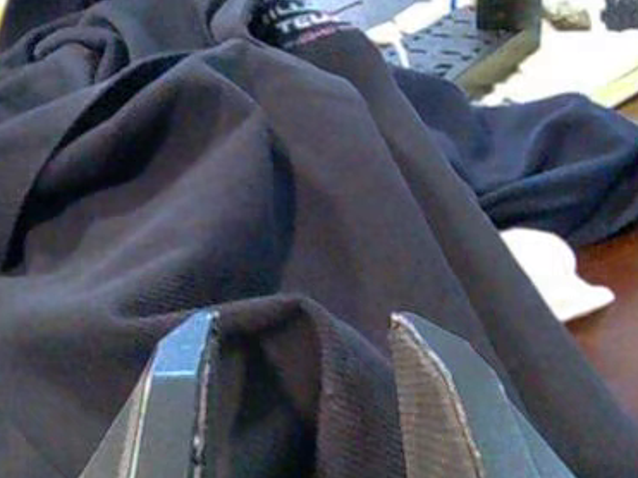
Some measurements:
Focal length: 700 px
**Could you figure out which of the spot at pixel [374, 174] and the spot at pixel [172, 437] is farther away?
A. the spot at pixel [374, 174]
B. the spot at pixel [172, 437]**
A.

**depth check: the spot at pixel [169, 257] vs the spot at pixel [83, 207], which is farther
A. the spot at pixel [83, 207]
B. the spot at pixel [169, 257]**
A.

**Estimate how far from the lens the spot at pixel [337, 282] is.
A. 0.093 m
B. 0.180 m**
B.

**What is the depth value of the spot at pixel [215, 66]?
A. 0.128 m
B. 0.207 m
C. 0.336 m
D. 0.546 m**
B.

**Estimate the distance between the camera and the spot at pixel [327, 245].
A. 0.104 m
B. 0.186 m**
B.

